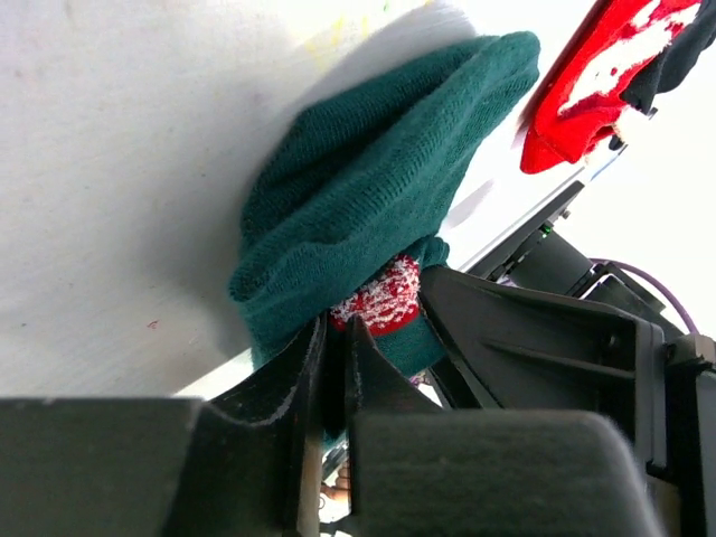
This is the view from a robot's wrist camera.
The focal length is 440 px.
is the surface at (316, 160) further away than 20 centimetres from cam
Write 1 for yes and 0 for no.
0

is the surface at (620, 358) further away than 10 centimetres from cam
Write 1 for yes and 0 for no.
1

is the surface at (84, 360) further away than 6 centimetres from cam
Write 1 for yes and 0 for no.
1

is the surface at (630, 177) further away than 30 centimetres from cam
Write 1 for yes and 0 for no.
1

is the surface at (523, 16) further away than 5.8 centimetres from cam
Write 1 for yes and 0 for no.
1

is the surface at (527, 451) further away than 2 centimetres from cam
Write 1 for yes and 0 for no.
1

